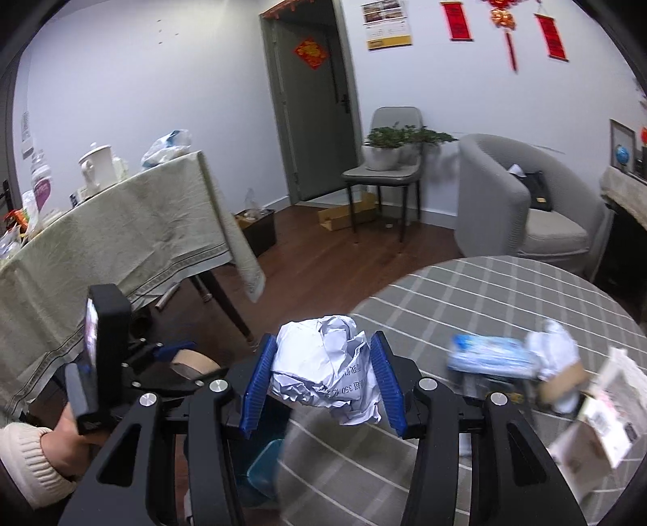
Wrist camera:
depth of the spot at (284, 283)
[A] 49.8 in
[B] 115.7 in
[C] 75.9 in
A
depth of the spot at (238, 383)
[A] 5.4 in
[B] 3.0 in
B
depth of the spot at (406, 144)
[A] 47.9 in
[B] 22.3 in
A
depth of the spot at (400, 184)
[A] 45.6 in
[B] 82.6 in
A
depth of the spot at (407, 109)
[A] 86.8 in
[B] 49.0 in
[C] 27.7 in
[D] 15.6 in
B
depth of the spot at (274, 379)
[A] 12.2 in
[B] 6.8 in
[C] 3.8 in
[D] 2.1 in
C
